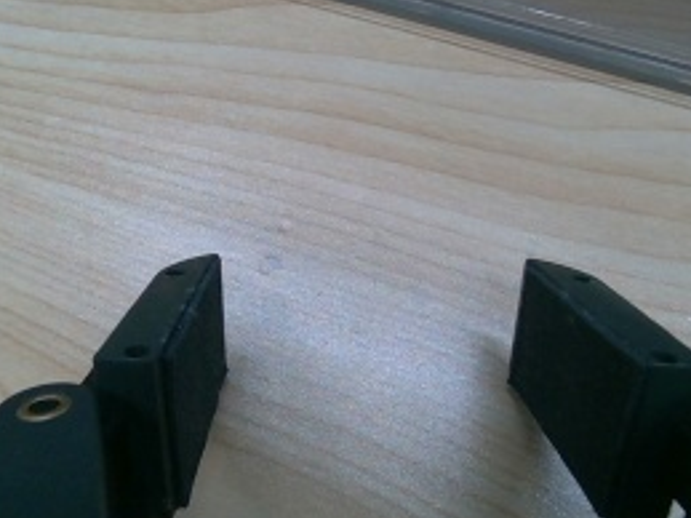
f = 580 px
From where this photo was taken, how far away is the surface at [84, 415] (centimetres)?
6.0
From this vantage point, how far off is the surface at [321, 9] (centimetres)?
16.4
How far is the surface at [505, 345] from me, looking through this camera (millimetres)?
115
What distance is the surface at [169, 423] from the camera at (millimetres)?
66
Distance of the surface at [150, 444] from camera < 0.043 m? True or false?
False
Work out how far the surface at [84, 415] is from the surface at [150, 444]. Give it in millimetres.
9
